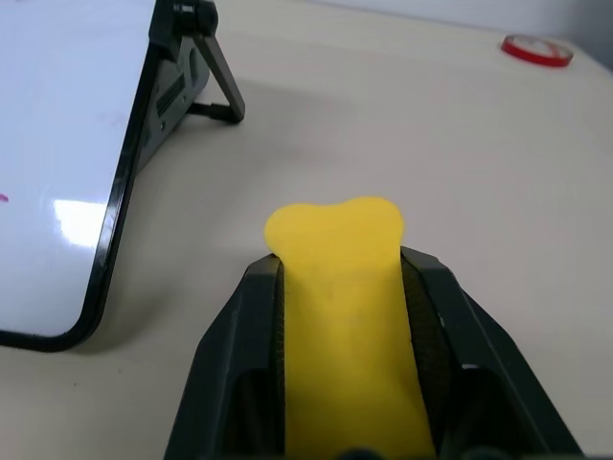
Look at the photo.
The eraser at (345, 315) has a depth from the camera of 0.088 meters.
Pixel (370, 395) has a depth from the camera of 0.079 meters.
Pixel (193, 58) has a depth from the camera of 0.226 meters.
Pixel (508, 355) has a depth from the camera of 0.063 meters.
Pixel (127, 333) has a depth from the camera of 0.141 meters.
